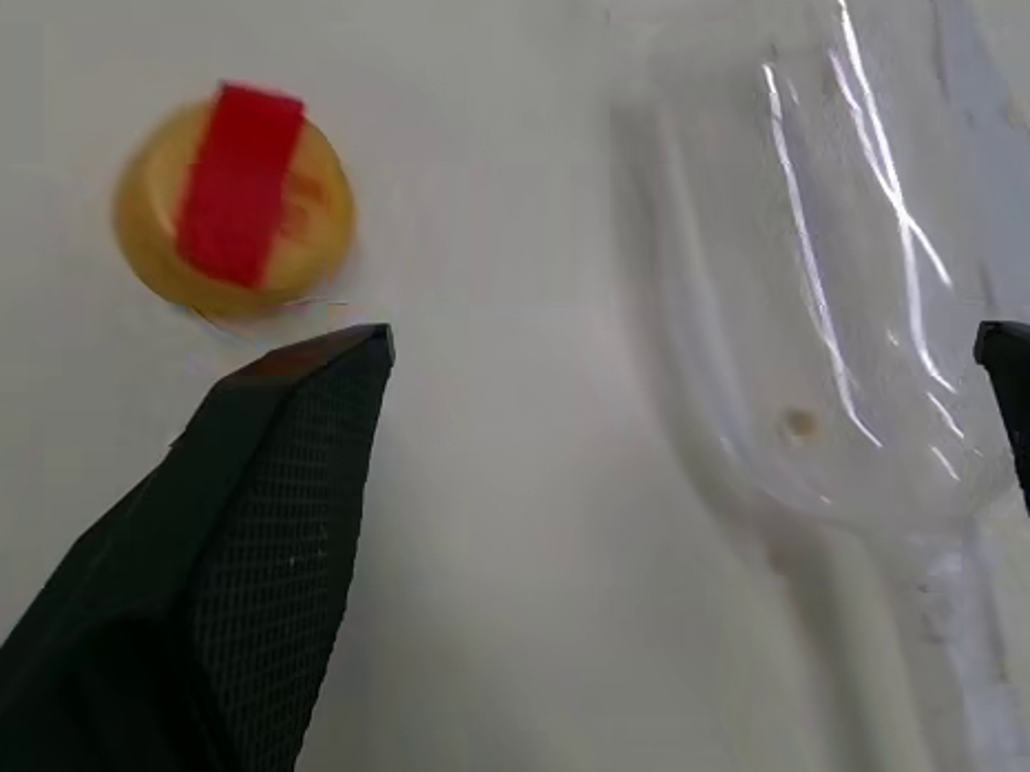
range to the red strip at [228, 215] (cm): 11.2
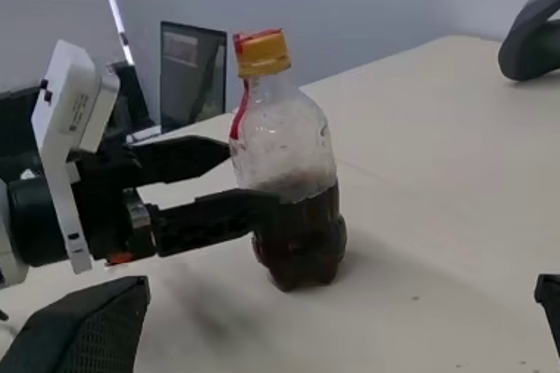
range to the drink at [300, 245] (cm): 35.2
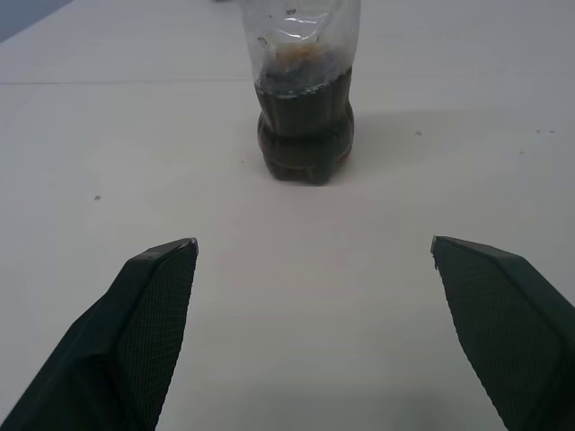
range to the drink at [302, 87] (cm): 18.0
